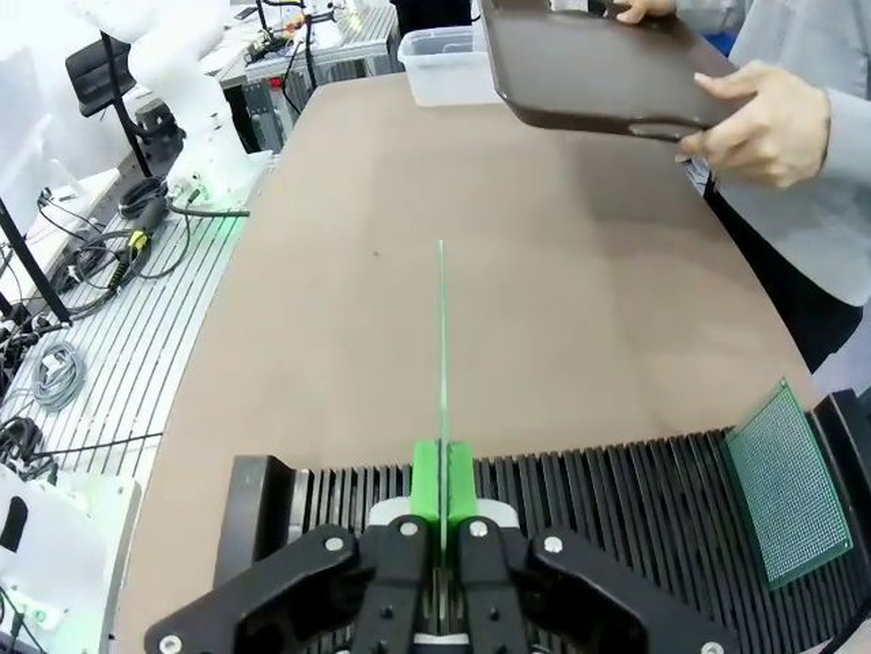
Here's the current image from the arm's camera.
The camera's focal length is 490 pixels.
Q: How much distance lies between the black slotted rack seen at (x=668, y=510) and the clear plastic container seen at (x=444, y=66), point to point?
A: 70.4 cm
